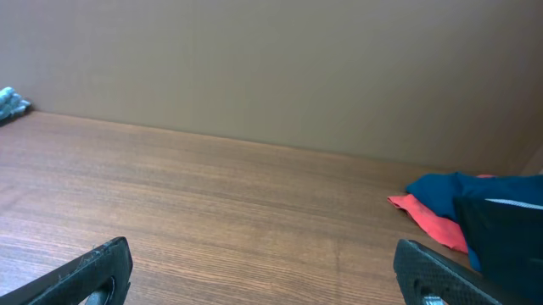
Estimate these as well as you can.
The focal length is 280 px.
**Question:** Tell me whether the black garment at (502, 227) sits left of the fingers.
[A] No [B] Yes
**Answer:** [A] No

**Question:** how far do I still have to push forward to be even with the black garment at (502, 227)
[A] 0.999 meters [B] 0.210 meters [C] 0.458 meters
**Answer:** [B] 0.210 meters

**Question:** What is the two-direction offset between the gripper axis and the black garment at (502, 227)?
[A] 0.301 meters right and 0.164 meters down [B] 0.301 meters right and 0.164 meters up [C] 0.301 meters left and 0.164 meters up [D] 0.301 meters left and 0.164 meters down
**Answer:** [A] 0.301 meters right and 0.164 meters down

